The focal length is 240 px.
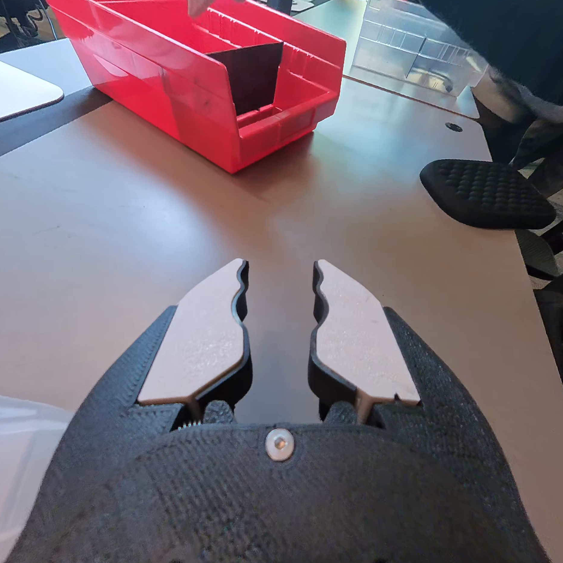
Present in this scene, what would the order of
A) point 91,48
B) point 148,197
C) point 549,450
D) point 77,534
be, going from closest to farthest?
1. point 77,534
2. point 549,450
3. point 148,197
4. point 91,48

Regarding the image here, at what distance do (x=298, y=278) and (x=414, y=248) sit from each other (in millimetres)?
144

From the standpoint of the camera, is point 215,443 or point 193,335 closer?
point 215,443

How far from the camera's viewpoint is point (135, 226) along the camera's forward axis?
221mm

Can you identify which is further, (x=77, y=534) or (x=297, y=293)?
(x=297, y=293)

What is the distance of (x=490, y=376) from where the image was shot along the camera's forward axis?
0.198m

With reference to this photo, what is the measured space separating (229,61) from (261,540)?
395 mm

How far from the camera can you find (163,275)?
7.85 inches

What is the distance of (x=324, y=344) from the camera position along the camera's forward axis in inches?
3.05

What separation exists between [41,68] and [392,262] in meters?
0.545

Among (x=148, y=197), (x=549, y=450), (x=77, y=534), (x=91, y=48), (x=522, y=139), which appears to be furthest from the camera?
(x=522, y=139)

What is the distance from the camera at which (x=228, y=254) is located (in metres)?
0.222

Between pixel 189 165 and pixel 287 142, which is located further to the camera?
pixel 287 142

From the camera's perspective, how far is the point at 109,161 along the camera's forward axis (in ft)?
0.860

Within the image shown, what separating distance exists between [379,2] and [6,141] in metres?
0.864

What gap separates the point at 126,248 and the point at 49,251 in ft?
0.179

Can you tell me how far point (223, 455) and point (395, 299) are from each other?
213 mm

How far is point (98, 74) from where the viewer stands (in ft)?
0.993

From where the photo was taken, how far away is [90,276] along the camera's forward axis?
0.188 metres

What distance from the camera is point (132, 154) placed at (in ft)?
0.901

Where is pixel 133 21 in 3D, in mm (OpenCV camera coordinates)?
(-131, -230, 211)

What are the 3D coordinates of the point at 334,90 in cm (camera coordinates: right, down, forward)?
(7.3, -26.6, 33.3)

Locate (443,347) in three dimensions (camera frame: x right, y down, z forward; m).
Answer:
(0.138, 0.056, 0.206)
